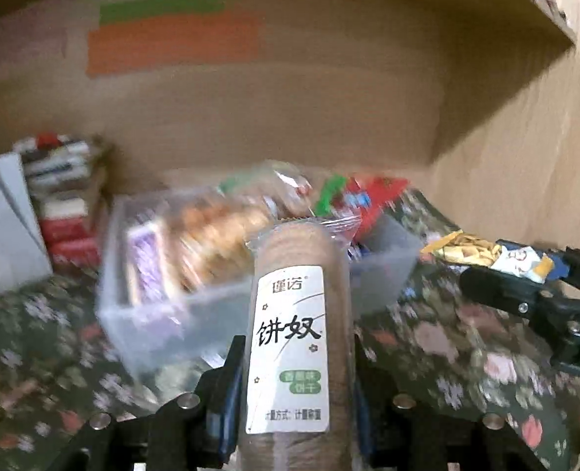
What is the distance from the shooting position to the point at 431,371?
0.21 meters

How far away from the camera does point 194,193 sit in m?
0.29

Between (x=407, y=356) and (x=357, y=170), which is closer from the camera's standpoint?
(x=407, y=356)

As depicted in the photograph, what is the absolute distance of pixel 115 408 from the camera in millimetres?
164

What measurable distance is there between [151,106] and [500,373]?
454 mm

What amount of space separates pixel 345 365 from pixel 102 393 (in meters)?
0.19

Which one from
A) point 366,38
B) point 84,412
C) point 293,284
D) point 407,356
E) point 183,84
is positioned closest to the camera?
point 293,284

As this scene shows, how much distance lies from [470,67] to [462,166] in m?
0.17

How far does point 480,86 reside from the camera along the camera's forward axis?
1.161ft

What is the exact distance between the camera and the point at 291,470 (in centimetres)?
6.2

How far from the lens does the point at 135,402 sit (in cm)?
17.3

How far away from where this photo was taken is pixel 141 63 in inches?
10.92

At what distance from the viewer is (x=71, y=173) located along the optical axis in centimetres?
22.1

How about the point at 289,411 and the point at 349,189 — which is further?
the point at 349,189

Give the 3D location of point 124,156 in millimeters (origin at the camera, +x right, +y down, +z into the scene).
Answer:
(-205, -103, 329)

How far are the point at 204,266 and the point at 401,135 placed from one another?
0.39 m

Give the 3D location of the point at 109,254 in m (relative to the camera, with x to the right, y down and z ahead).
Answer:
(-0.132, 0.011, 0.194)

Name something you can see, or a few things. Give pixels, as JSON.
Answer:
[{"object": "clear plastic bin", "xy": [179, 323]}]
